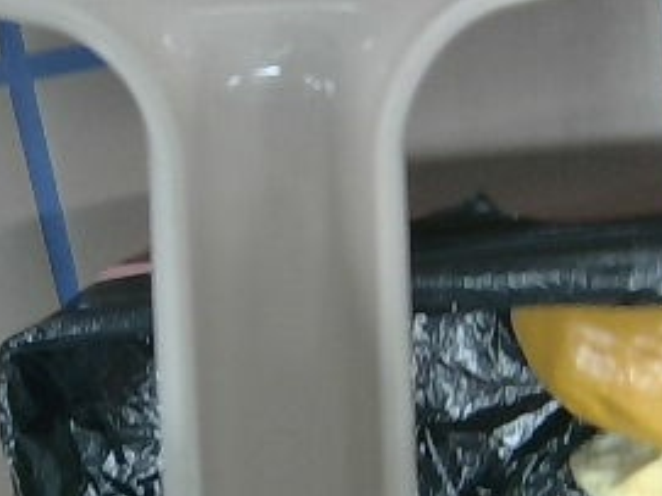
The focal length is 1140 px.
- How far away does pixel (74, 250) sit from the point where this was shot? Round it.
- 45 cm
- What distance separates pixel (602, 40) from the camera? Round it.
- 42 cm
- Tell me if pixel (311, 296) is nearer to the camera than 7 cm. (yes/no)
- no
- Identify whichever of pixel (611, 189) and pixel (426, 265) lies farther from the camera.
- pixel (611, 189)
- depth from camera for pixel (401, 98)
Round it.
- 14 cm
